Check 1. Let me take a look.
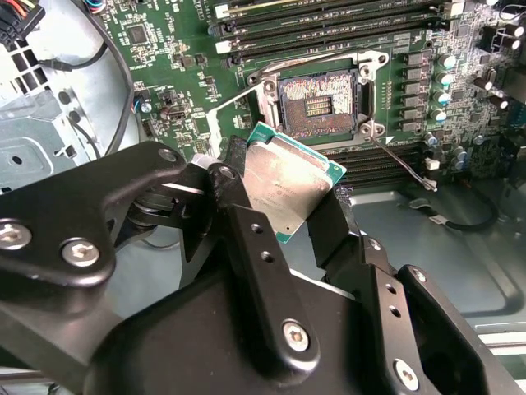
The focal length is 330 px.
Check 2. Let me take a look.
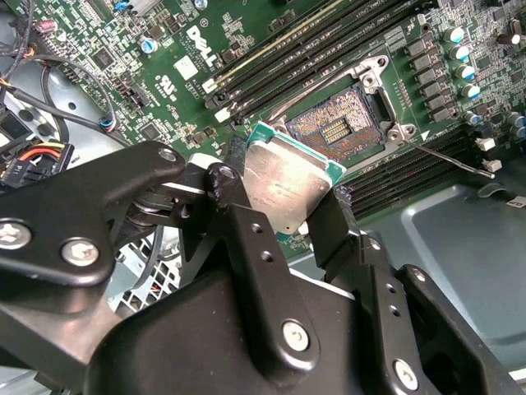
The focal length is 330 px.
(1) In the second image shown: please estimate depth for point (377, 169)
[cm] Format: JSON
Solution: {"value_cm": 25.7}
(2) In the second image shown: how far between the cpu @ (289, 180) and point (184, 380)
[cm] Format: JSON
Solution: {"value_cm": 9.9}
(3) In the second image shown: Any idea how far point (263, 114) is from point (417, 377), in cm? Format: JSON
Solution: {"value_cm": 19.8}
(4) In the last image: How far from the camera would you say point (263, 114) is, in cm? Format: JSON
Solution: {"value_cm": 23.8}
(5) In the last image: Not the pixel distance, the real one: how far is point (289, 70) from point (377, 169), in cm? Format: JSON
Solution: {"value_cm": 10.4}
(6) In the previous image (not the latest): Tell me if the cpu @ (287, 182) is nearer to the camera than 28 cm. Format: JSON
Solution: {"value": true}
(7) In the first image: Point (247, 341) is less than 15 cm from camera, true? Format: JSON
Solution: {"value": true}
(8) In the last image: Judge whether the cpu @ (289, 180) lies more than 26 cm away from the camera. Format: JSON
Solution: {"value": false}
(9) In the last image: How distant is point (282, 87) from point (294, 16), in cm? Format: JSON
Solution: {"value_cm": 4.5}
